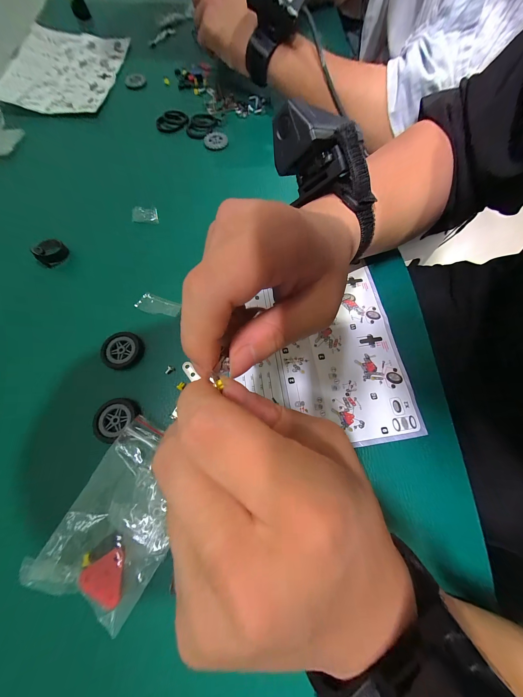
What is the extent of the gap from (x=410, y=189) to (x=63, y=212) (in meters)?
0.529

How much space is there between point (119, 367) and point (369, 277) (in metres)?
0.276

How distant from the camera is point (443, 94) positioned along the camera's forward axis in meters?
0.230

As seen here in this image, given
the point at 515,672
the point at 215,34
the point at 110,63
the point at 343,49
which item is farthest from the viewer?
the point at 343,49

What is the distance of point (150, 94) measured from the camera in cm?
35.6

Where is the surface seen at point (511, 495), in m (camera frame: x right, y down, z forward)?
(0.303, 0.178, 0.268)

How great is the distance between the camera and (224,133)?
320 millimetres

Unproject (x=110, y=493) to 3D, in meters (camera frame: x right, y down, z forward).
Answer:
(-0.115, 0.111, 0.168)

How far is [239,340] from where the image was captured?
0.356 ft

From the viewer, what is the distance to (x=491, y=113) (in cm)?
18.8

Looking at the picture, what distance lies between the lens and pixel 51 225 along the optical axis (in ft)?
1.298

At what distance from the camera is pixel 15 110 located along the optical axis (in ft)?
1.056

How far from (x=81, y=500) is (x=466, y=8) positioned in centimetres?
55.0

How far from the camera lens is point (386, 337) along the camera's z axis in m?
0.226

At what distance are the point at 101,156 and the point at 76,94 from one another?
0.104 m

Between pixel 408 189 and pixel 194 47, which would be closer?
pixel 408 189

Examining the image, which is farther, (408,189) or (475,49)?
(475,49)

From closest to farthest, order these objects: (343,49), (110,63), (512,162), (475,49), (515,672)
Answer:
(515,672)
(512,162)
(475,49)
(110,63)
(343,49)

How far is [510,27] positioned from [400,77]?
0.087m

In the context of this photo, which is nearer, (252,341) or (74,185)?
(252,341)

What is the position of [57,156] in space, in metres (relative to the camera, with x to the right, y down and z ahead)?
(-0.314, -0.296, 0.339)

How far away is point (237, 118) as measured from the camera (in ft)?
1.096

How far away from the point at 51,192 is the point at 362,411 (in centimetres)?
56.4
